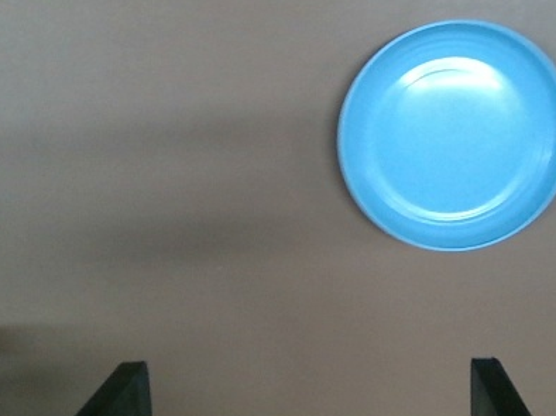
**Question:** Next: the point at 511,86 or the point at 433,377, which is closer to the camera?
**Answer:** The point at 511,86

**Question:** Between the point at 522,336 and the point at 299,124, how far is it?
**Answer:** About 29 cm

**Question:** I'm wondering how far the point at 511,86 is from the point at 343,208.
**Answer:** About 18 cm

**Question:** Need depth of the point at 343,208 from the camera.
**Answer:** About 50 cm

**Question:** What's the depth of the point at 522,336 in this frame?
**Answer:** About 51 cm

**Question:** How far away from the viewer does the point at 112,215 sit?
**Answer:** About 53 cm

**Question:** Check whether the distance from the camera to the point at 299,124 is below 20 cm.
**Answer:** Nope

**Question:** Check: the point at 541,303 nearer than 100 cm to camera?
**Answer:** Yep

